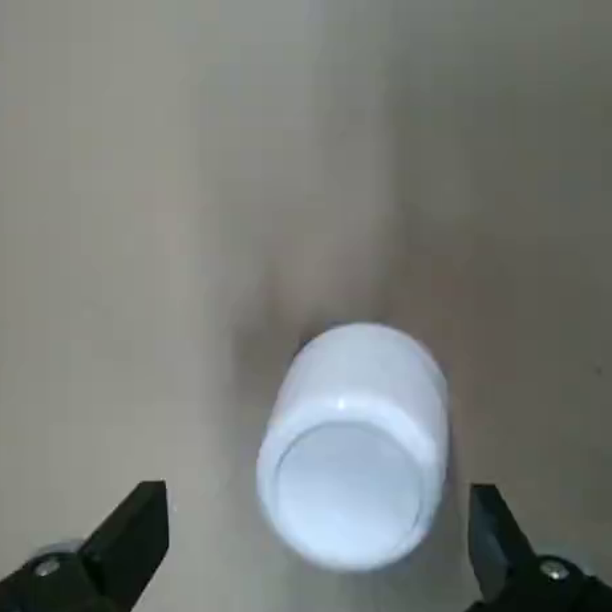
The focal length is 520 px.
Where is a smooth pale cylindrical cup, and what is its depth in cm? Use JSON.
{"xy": [356, 441], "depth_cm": 14.6}
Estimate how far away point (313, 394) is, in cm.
15.6
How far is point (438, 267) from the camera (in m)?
0.221
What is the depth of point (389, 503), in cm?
14.9
